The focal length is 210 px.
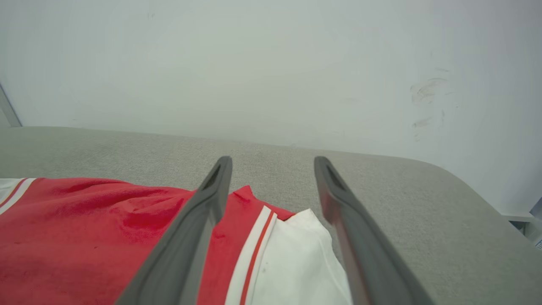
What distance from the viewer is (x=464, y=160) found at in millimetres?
596

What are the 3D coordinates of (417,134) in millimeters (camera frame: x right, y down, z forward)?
(419, -43, 579)

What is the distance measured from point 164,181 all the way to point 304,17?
1.528 feet

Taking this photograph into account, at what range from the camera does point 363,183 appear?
330 millimetres

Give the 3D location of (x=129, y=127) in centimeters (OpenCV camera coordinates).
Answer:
(-46.5, -7.5, 67.7)

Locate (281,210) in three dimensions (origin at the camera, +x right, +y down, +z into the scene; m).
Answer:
(0.013, 0.072, 0.246)

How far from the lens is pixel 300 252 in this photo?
0.181 m

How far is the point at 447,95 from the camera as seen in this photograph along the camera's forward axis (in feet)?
1.709

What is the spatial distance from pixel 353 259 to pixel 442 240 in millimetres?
264

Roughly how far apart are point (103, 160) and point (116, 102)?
39.9 cm

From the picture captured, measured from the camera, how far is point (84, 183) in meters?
0.247

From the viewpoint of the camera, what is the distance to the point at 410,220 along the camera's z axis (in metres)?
0.265

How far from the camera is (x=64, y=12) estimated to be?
0.534 m

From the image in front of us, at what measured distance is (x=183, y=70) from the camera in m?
0.572

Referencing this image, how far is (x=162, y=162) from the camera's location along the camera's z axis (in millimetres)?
347

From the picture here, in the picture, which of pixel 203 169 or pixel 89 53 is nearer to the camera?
pixel 203 169

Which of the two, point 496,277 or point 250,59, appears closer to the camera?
point 496,277

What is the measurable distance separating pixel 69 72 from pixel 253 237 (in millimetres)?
807

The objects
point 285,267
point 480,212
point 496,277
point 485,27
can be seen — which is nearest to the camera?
point 285,267

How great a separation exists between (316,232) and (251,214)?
68mm

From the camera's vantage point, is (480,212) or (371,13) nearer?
(480,212)

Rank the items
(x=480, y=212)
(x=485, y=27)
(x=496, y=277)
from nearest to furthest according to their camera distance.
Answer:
(x=496, y=277) < (x=480, y=212) < (x=485, y=27)

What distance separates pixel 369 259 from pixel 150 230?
0.219 metres
